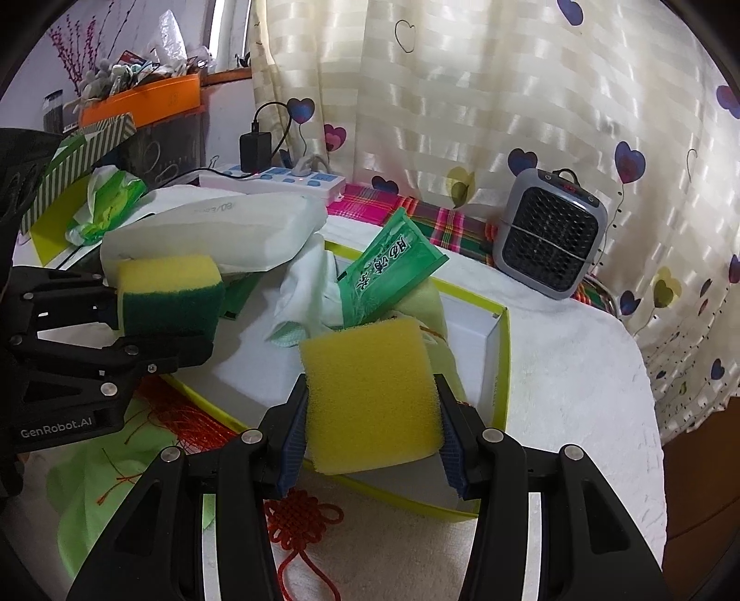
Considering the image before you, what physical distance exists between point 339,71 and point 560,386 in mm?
498

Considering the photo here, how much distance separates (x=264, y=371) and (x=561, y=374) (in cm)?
22.7

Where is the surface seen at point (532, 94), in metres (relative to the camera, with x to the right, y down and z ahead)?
(0.214, -0.281, 0.243)

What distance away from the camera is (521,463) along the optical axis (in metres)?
0.062

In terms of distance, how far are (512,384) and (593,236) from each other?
0.191m

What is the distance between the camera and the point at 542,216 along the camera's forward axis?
0.249 metres

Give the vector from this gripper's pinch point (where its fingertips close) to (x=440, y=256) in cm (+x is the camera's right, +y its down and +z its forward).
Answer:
(3.4, -6.2, 0.4)

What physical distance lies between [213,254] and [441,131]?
1.202 ft

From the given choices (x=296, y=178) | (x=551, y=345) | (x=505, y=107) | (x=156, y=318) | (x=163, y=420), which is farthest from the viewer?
(x=296, y=178)

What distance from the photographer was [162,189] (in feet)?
1.121

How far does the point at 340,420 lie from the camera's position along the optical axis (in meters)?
0.098

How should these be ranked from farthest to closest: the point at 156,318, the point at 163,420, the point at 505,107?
the point at 505,107 > the point at 163,420 > the point at 156,318

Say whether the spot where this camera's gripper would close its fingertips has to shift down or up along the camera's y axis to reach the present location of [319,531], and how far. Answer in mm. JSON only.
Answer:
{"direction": "down", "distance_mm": 66}

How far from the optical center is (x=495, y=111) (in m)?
0.290

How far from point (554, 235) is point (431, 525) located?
11.37 inches

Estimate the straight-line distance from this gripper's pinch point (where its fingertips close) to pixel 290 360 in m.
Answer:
0.063

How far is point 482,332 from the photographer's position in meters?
0.203

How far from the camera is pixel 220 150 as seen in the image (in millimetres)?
486

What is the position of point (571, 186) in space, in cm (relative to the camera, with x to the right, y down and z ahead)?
(21.6, -13.2, 22.4)

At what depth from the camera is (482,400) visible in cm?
16.7

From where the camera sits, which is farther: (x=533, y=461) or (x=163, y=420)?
(x=163, y=420)

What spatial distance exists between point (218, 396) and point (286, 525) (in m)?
0.083

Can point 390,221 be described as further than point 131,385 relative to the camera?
Yes

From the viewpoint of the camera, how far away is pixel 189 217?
0.121 m

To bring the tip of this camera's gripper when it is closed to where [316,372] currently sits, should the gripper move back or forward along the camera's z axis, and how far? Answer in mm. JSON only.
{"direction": "back", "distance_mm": 19}

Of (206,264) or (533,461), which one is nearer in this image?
(533,461)

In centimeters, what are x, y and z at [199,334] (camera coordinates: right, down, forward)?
(-8.4, 1.2, 12.3)
